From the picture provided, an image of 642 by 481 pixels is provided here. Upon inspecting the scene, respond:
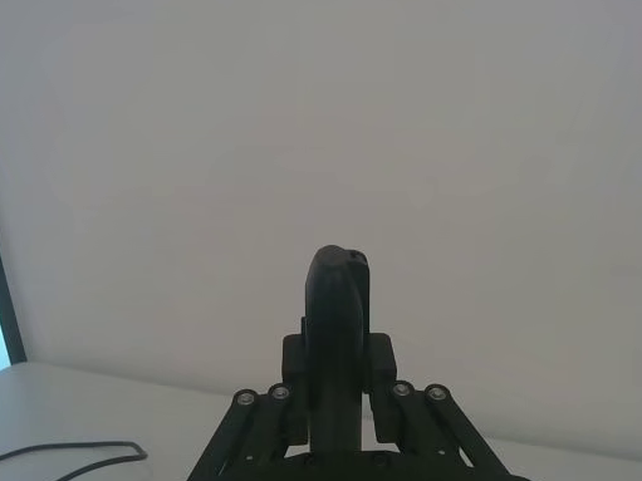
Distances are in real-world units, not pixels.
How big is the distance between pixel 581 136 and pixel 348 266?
0.351 meters

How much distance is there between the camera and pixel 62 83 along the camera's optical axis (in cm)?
57.6

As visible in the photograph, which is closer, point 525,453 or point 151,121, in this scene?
point 525,453

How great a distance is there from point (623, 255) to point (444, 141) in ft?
0.608

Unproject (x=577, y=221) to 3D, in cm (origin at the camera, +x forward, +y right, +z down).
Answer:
(43.5, 22.6, -1.7)

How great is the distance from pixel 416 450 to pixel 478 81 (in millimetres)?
377

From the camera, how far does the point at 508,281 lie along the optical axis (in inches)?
18.44

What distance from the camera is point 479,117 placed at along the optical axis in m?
0.439

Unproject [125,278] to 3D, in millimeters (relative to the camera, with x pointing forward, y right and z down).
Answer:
(624, -249, 48)

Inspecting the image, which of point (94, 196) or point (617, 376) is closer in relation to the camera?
point (617, 376)

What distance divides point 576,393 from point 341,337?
1.381ft

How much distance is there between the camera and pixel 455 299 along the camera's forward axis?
19.29 inches

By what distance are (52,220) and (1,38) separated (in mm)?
226

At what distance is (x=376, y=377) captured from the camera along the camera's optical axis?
153mm

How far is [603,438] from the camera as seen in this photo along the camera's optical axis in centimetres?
47.7

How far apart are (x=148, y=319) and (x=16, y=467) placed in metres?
0.211

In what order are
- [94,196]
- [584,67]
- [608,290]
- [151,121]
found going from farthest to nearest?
[94,196] → [151,121] → [608,290] → [584,67]

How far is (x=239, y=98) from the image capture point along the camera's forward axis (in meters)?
0.508

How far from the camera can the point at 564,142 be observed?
0.421 metres

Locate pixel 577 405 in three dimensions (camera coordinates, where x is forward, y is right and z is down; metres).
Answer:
(0.477, 0.249, 0.160)

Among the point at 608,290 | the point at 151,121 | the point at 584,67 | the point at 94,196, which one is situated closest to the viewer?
the point at 584,67

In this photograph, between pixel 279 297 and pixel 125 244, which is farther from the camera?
pixel 125 244

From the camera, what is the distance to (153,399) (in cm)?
59.2
